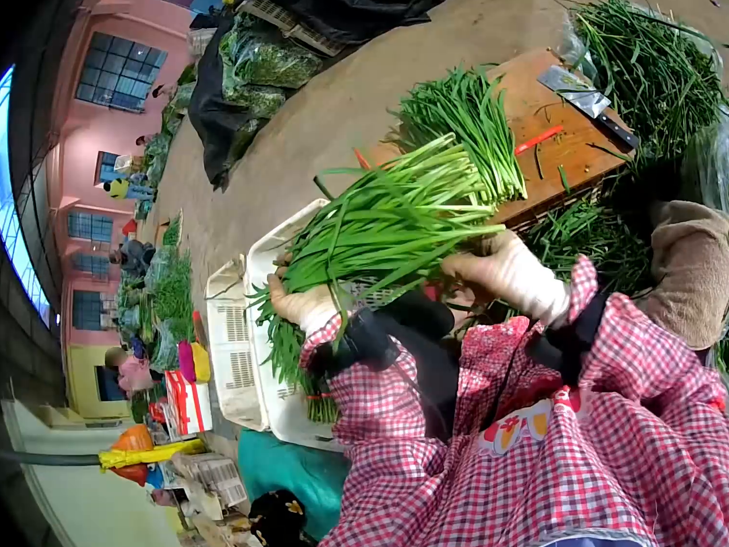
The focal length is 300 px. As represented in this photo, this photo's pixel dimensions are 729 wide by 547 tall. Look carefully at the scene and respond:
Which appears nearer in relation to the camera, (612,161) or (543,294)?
(543,294)

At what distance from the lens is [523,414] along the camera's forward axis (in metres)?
0.26

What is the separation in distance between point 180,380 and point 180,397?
0.13m

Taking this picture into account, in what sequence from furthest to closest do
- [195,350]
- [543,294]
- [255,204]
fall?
[195,350] → [255,204] → [543,294]

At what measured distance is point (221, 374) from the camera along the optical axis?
119.9 cm

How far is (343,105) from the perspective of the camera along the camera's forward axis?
1285mm

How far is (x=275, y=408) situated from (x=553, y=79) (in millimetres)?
1199

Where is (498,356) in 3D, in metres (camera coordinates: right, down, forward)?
(0.224, 0.141, 0.453)

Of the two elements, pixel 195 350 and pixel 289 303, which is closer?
pixel 289 303

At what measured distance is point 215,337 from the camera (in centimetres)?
120.9

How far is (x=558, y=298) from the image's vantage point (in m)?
0.24

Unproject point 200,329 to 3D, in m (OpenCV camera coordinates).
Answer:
(-1.312, 0.427, 2.071)

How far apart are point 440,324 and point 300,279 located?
1.299 feet

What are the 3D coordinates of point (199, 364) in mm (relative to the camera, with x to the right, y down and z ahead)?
(-1296, 682, 1977)

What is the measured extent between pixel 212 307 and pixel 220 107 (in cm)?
114.1

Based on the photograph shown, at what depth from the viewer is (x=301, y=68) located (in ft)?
4.58

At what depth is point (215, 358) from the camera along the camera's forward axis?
1.19 meters

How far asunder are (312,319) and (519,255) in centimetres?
24.3

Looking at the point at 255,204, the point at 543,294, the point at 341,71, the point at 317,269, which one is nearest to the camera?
the point at 543,294

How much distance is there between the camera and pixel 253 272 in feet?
3.14

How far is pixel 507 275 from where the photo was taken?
10.35 inches

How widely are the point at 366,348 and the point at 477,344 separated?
0.863 feet

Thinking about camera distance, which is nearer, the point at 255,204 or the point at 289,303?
the point at 289,303
